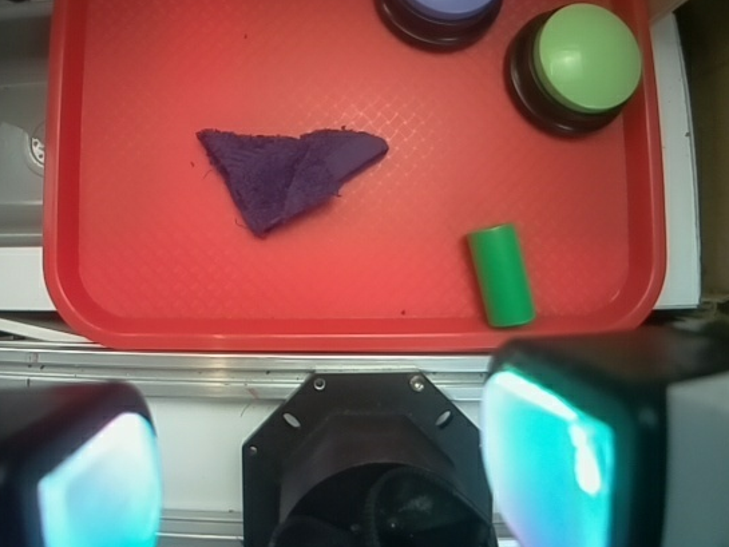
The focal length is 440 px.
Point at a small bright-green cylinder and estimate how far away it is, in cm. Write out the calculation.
Location: (499, 274)
Endpoints: (490, 228), (514, 327)
Apparent size = √((514 - 490)² + (327 - 228)²) = 102 px
Actual size ≈ 6.3 cm
Distance from the camera = focal length × actual size / apparent size = 440 × 6.3 / 102 = 27.2 cm
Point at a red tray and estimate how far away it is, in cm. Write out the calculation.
Location: (190, 44)
Endpoints: (47, 137), (658, 137)
Apparent size = 658 - 47 = 611 px
Actual size ≈ 40.4 cm
Distance from the camera = focal length × actual size / apparent size = 440 × 40.4 / 611 = 29.1 cm
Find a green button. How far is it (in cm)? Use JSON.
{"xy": [586, 58], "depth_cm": 25.8}
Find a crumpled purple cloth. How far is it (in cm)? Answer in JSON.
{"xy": [289, 170], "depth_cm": 26.9}
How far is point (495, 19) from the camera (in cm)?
28.8
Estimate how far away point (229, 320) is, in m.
0.286
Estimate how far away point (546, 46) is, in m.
0.260
